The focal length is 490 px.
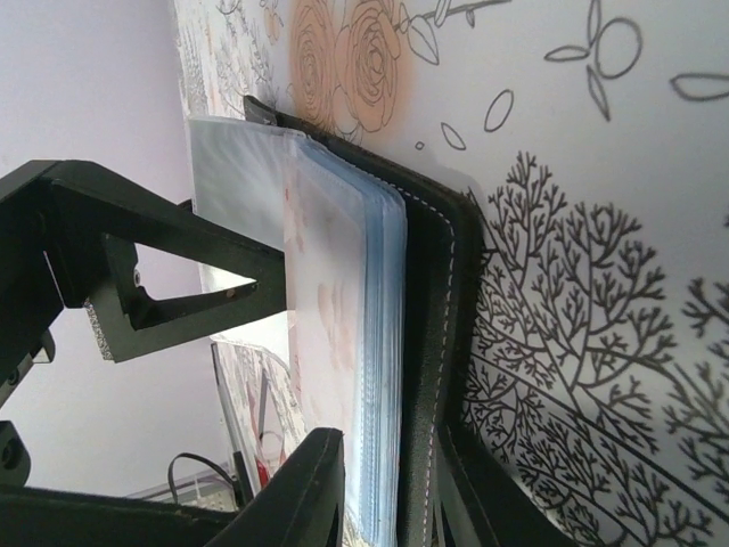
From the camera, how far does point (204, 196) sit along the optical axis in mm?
197

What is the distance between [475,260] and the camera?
79 millimetres

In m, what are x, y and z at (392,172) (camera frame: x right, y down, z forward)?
(0.006, -0.020, 0.096)

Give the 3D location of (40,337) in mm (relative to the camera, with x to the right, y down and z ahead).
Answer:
(-99, 20, 153)

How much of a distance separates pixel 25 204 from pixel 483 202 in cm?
12.9

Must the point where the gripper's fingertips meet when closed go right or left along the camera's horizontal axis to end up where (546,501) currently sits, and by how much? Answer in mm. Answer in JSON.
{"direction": "right", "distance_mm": 21}

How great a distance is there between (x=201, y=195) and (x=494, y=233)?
6.01 inches

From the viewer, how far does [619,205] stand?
0.052 m

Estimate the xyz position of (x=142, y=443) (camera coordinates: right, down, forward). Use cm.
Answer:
(-36.6, 28.2, 81.9)

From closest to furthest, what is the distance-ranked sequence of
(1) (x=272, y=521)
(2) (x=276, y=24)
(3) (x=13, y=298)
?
(1) (x=272, y=521)
(3) (x=13, y=298)
(2) (x=276, y=24)

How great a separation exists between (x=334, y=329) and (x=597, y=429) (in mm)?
66

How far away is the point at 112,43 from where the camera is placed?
21.58 inches

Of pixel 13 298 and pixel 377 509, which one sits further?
pixel 13 298

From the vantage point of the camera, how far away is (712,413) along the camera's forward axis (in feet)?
0.150

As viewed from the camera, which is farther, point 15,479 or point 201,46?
point 201,46

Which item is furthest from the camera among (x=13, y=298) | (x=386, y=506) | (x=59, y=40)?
(x=59, y=40)

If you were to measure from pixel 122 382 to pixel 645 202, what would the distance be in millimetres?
825

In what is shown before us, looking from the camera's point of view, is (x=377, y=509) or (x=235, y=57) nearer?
(x=377, y=509)

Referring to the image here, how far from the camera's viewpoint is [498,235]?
7.2 centimetres

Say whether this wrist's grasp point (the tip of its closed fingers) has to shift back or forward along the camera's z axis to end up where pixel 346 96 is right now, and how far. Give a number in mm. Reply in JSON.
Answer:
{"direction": "forward", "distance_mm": 23}

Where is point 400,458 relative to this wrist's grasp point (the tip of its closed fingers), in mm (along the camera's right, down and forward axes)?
(2, 6, 13)

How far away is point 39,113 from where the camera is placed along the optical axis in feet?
1.815

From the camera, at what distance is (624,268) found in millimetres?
53

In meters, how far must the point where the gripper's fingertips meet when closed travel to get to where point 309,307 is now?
0.050

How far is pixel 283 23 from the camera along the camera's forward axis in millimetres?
155

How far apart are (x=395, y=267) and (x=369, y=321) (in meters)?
0.013

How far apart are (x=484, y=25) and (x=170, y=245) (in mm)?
116
